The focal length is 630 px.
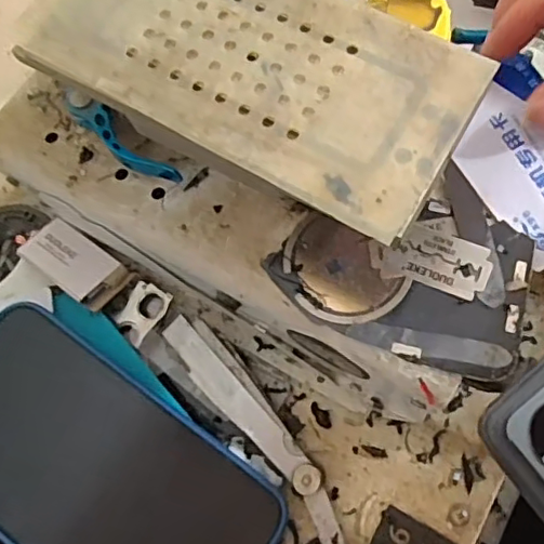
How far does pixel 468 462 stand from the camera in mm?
296

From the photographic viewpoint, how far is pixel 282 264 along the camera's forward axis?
0.848ft

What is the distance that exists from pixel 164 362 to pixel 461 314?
15.5 cm

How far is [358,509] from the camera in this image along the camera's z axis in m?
0.297

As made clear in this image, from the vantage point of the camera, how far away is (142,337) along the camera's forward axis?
33.0 centimetres

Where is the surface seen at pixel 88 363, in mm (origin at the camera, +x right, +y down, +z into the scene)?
(-83, 41, 308)

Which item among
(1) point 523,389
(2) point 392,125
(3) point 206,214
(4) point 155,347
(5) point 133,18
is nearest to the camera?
(1) point 523,389

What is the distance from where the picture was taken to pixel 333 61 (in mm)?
224

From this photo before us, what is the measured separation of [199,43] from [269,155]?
56 mm

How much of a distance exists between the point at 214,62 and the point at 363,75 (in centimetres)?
5.5

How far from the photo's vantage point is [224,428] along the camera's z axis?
0.316 m

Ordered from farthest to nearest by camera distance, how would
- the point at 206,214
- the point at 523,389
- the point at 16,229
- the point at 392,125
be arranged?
1. the point at 16,229
2. the point at 206,214
3. the point at 392,125
4. the point at 523,389

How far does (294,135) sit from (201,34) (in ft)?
0.190

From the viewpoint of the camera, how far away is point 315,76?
0.223 metres

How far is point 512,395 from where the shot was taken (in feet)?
0.559

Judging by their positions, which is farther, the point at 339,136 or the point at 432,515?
the point at 432,515

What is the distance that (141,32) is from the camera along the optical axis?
0.241m

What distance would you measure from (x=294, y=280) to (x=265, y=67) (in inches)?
3.27

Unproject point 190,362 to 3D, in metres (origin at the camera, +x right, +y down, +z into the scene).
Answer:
(-0.038, 0.043, 0.319)

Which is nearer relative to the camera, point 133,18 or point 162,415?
point 133,18

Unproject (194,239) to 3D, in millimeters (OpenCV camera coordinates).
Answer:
(-32, -14, 269)

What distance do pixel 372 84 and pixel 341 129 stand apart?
21 millimetres
